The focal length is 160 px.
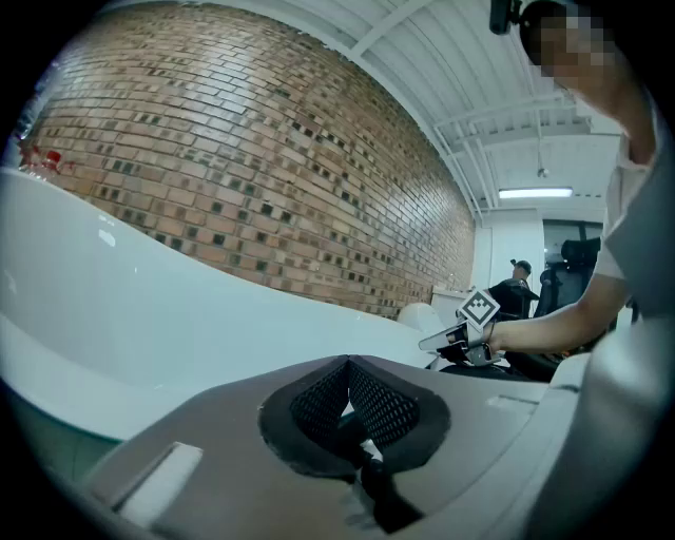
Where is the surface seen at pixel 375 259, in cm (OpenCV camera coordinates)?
(23.6, -7.7, 101.4)

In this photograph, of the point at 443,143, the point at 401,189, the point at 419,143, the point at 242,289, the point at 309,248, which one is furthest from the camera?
the point at 443,143

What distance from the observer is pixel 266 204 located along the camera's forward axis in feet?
2.03

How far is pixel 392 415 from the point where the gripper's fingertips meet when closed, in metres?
0.06

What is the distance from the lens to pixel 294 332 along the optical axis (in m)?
0.67

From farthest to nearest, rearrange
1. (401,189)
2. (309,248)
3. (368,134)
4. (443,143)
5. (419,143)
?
1. (443,143)
2. (419,143)
3. (401,189)
4. (368,134)
5. (309,248)

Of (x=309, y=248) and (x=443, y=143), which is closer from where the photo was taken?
(x=309, y=248)

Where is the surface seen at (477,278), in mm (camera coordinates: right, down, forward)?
(2651, 137, 2511)

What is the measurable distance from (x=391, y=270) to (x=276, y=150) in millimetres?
1007

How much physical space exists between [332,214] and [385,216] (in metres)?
0.42

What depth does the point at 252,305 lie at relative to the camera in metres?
0.57

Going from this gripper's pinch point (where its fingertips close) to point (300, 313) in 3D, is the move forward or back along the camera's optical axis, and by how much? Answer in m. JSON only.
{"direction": "forward", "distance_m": 0.573}

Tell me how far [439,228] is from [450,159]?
3.936 ft

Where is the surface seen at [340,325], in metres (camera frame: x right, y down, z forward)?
(0.003, 0.275, 0.793)

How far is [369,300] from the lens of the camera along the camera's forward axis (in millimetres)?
1018

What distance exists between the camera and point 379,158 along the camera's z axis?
958mm

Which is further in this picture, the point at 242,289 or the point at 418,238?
the point at 418,238

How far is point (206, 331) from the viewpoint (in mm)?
454

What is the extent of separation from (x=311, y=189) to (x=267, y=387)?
812 mm

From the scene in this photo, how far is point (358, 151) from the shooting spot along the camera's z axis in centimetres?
85.2

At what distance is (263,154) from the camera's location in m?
0.57

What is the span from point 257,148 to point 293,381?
2.780ft

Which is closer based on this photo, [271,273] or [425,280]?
[271,273]

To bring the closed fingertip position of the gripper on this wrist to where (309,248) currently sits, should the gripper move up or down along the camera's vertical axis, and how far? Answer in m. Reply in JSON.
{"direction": "up", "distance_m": 0.167}

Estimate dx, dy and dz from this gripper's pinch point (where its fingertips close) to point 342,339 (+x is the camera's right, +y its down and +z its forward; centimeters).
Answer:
(0.6, 29.9, 68.7)

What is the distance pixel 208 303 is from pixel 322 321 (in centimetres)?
48.9

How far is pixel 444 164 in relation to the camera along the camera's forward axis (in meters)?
1.65
